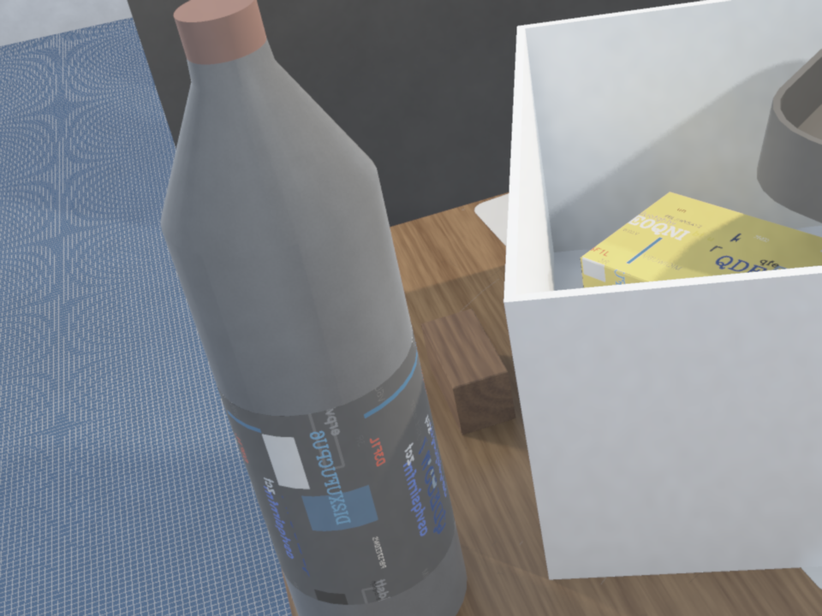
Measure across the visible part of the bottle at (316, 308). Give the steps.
Real size ≈ 8.4 cm
Endpoints: (199, 335), (402, 290)
Size in pixels = √((402 - 199)² + (335 - 290)²) = 208 px
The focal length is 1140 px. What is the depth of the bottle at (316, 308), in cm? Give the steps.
Distance = focal length · real size / size in pixels = 1140 · 8.4 / 208 = 46.0 cm
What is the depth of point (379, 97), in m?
1.120
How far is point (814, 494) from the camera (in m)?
0.518
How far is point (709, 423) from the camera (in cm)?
49.9
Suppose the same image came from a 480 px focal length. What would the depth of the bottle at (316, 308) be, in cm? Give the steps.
Distance = focal length · real size / size in pixels = 480 · 8.4 / 208 = 19.4 cm
